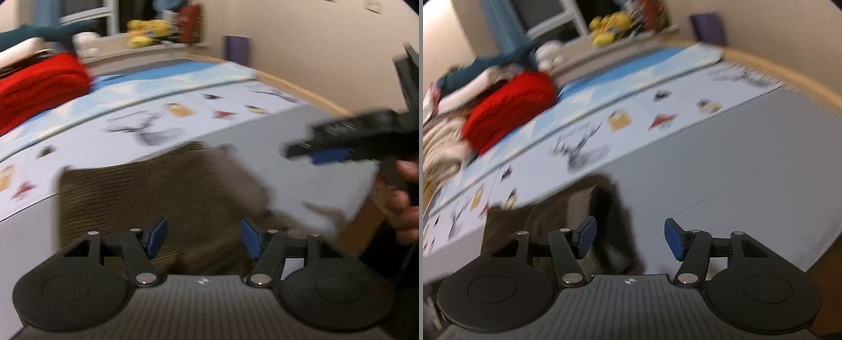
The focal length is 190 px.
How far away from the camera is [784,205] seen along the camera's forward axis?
0.786 feet

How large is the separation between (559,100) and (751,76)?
0.94 m

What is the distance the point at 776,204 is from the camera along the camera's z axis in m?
0.25

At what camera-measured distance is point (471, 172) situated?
82.0cm

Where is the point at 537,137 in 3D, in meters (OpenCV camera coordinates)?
(-0.386, -0.160, 0.745)

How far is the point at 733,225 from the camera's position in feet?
0.85

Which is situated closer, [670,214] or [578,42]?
[670,214]

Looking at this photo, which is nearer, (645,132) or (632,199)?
(632,199)

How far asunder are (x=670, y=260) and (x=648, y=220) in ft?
0.27

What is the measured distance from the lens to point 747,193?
11.20 inches

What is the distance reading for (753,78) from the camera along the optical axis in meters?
0.53

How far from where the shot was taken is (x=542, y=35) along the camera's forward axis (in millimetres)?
1682

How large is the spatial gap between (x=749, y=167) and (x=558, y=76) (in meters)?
1.45

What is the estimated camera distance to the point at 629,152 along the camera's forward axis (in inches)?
18.33

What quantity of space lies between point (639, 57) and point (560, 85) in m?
0.62

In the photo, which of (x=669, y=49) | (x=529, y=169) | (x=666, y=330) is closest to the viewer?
(x=666, y=330)

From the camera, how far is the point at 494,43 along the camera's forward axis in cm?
126.5

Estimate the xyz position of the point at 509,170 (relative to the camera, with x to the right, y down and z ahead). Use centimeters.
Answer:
(-46.2, -1.6, 65.0)

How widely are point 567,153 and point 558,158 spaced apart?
32 mm

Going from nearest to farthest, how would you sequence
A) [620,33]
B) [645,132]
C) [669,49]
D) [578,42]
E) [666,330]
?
[666,330], [645,132], [669,49], [620,33], [578,42]

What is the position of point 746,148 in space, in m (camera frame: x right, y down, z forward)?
(0.239, -0.056, 0.348)

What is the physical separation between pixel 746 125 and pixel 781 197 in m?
0.21

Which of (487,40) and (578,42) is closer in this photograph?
(487,40)
